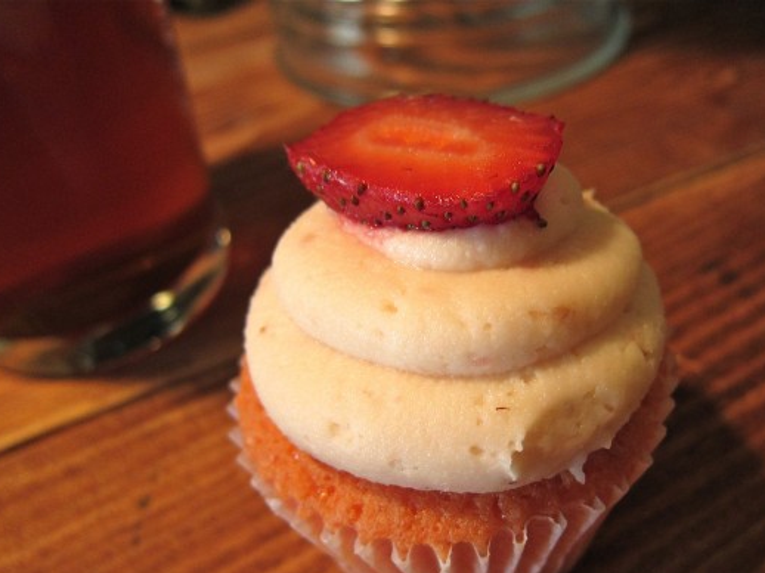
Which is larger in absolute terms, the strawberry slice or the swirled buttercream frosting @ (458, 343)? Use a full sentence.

In reality, between the strawberry slice and the swirled buttercream frosting @ (458, 343), the bigger object is the swirled buttercream frosting.

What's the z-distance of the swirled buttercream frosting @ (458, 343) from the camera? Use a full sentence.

The camera's distance to the swirled buttercream frosting @ (458, 343) comes out to 17.9 centimetres.

